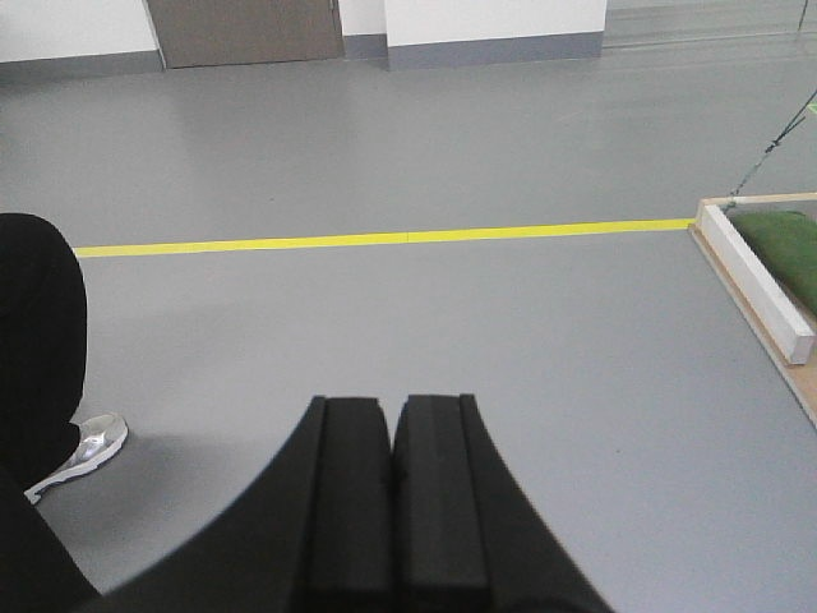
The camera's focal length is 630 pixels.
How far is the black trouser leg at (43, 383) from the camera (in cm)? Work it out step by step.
True span ≈ 42.7 cm
Edges: (43, 221), (43, 476)
Apparent span = 476 - 221 = 255 px
Depth = focal length × true span / apparent span = 630 × 42.7 / 255 = 105.5 cm
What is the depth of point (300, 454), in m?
0.11
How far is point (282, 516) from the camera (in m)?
0.09
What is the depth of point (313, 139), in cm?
235.3
